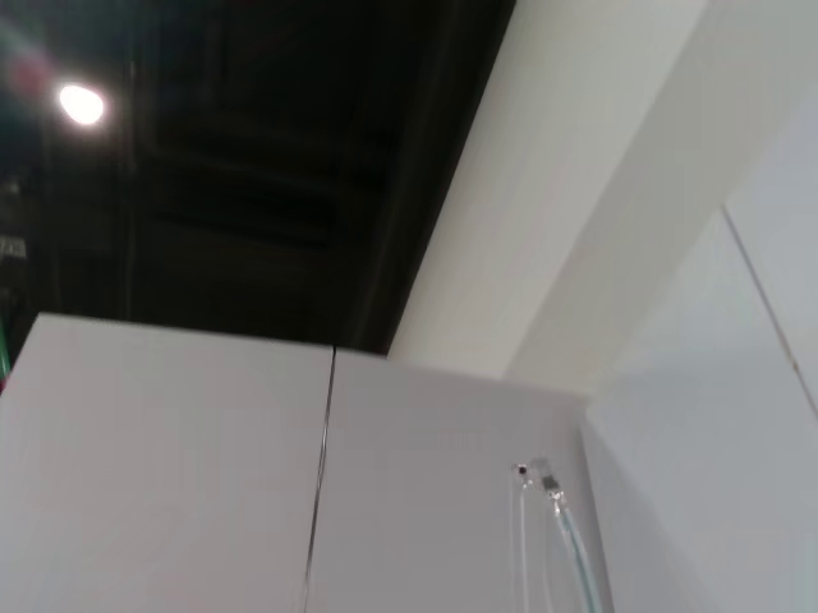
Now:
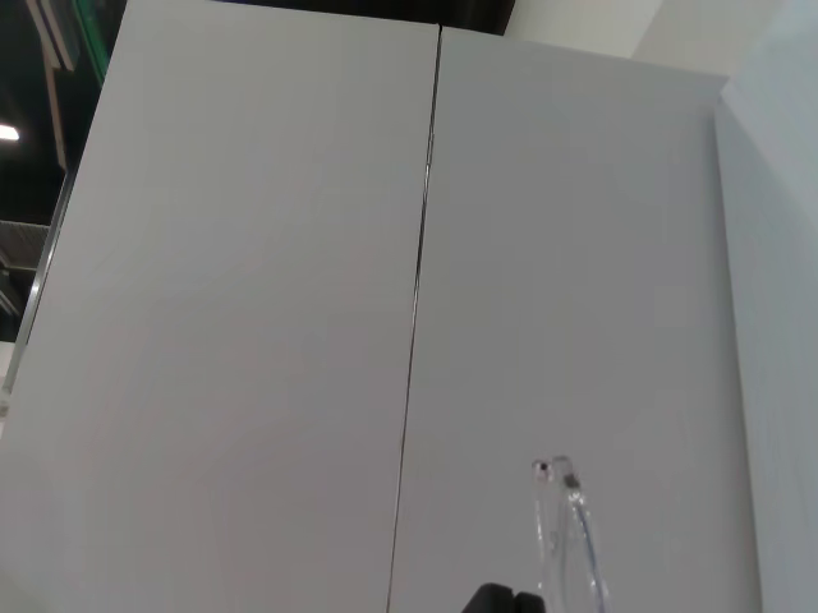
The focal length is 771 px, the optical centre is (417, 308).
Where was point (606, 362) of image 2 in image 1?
out of view
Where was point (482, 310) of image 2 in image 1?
out of view
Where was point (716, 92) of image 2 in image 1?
[581, 409]
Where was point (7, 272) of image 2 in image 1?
out of view
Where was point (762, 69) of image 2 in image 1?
[616, 395]
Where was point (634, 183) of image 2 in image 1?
[515, 494]
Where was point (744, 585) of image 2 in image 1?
out of view
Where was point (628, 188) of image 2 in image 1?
[509, 499]
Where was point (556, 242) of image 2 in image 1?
[445, 555]
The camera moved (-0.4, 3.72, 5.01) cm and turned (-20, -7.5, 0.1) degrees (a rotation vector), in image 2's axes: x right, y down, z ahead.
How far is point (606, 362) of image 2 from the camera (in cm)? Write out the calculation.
Same point in image 1: out of view, so can't triangulate
Estimated depth ≈ 80.4 cm
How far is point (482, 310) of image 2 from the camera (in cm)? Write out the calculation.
Same point in image 1: out of view, so can't triangulate
Estimated depth ≈ 80.1 cm
